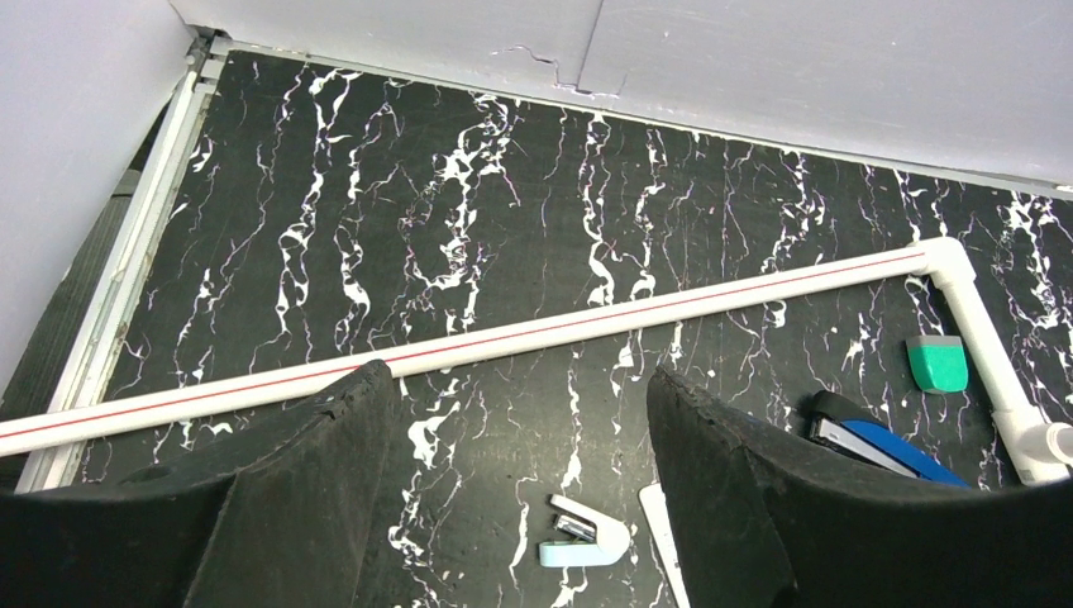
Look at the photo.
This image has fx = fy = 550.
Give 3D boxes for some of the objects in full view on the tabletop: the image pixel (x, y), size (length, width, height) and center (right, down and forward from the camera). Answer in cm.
green sharpener: [938, 364]; [5.1, 4.4, 2.2]; [37.5, 5.8, 51.3] cm

